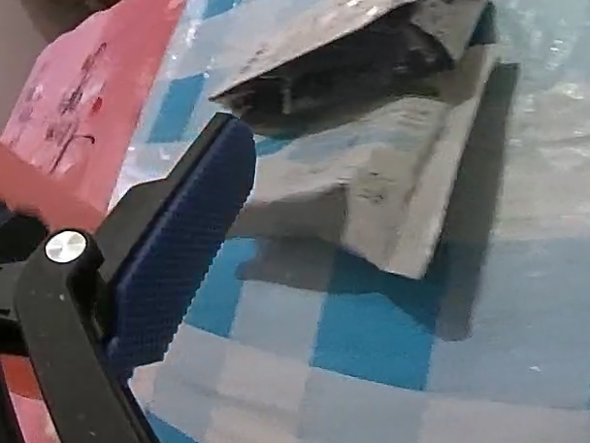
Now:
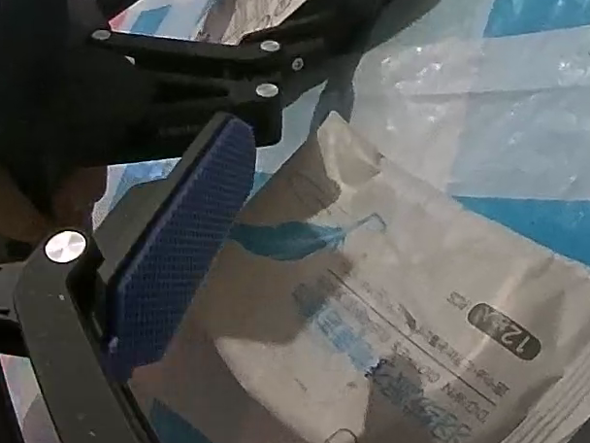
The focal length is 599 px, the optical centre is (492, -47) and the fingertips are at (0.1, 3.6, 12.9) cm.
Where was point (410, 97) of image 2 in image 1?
[543, 144]
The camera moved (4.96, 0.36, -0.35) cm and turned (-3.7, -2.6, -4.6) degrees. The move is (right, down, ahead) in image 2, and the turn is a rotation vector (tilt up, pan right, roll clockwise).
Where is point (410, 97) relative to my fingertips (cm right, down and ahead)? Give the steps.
Match in image 1: (543, 144)
Lens distortion: small
Corrected for the turn = (543, 144) rotated by (3.7, 2.6, 4.6) degrees = (556, 107)
Parallax in x = 556 − 410 = 146 px
Pixels from centre = 556 − 492 = 64 px
Depth = (focal length × move right − pixels from centre × move ahead) / parallax = (599 × 4.96 − 64 × (-0.35)) / 146 = (2971.04 − (-22.4)) / 146 = 2993.44 / 146 = 20.5 cm
Right of the camera ≈ -2.9 cm
Down from the camera ≈ 5.1 cm
From the fingertips = (right, down, depth) − fingertips = (-2.9, 5.1, 20.5) − (0.1, 3.6, 12.9) = (-3.0, 1.5, 7.6) cm
Between the fingers? no
